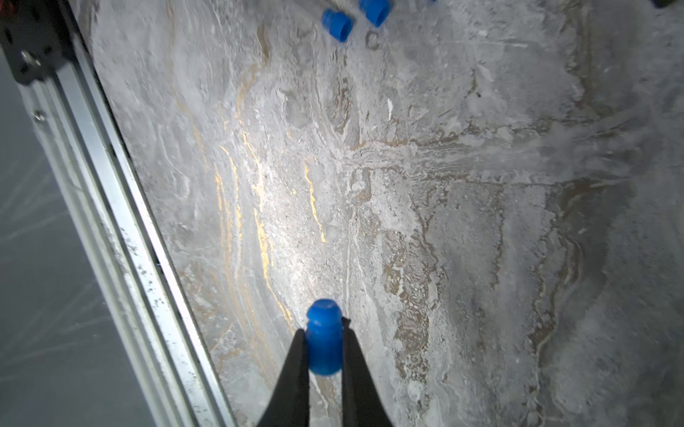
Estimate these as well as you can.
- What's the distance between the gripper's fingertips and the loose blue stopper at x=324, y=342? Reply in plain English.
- The distance separating the loose blue stopper at x=324, y=342 from the fingertips is 13 millimeters.
